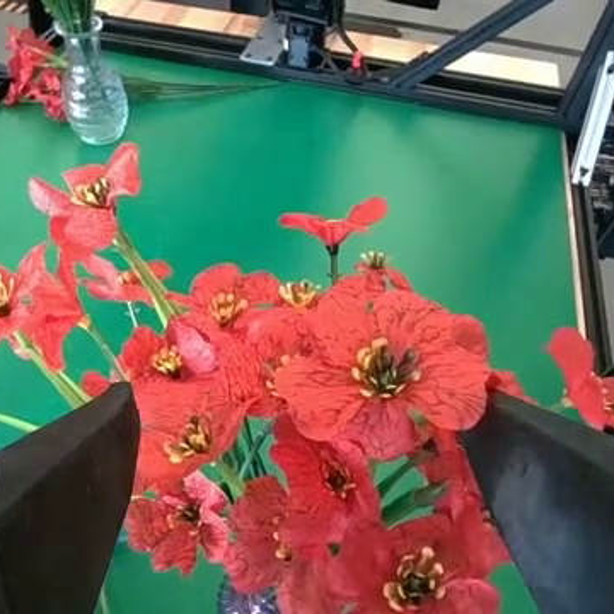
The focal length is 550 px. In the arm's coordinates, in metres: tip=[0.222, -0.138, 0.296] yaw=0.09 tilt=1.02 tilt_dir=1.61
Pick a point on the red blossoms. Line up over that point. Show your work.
Red blossoms: pixel (362, 369)
Spot straight below the gripper: (306, 408)
Gap right in the picture ≈ 0.009 m
Gap up in the picture ≈ 0.003 m
Picture right, in the arm's axes = (cos(yaw), sin(yaw)) = (cos(0.09), sin(0.09)) = (0.996, 0.090)
Picture up, in the arm's axes = (-sin(yaw), cos(yaw)) = (-0.090, 0.996)
Move = gap right · picture right + gap up · picture up = 0.009 · (0.996, 0.090) + 0.003 · (-0.090, 0.996) = (0.009, 0.004) m
Target = tip + move = (0.222, -0.138) + (0.009, 0.004) = (0.231, -0.134) m
Length of the move = √(0.009² + 0.004²) = 0.010 m
Lined up already (within 0.02 m)? 0.010 < 0.02, so yes
